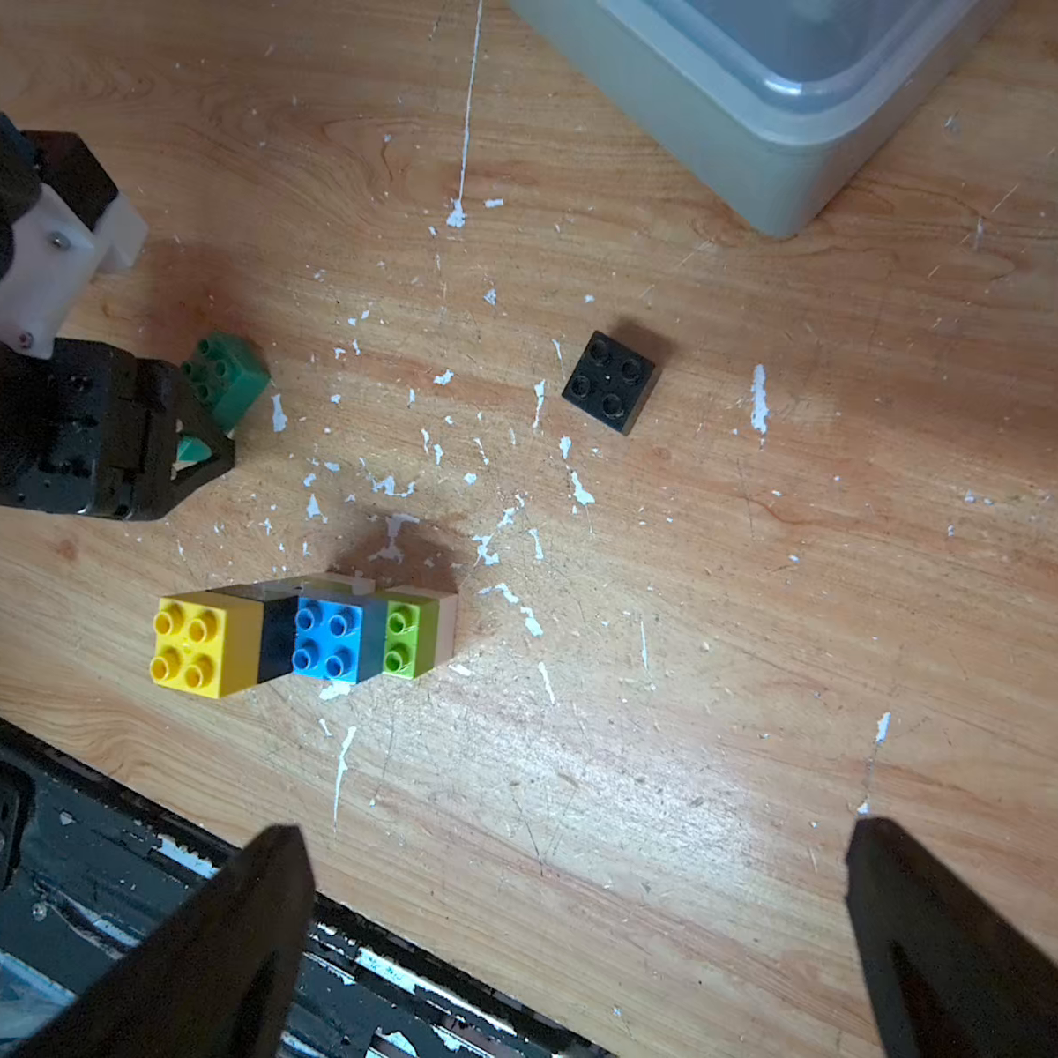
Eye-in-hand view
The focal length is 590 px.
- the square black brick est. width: 3.4 centimeters.
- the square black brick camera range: 26.0 centimeters.
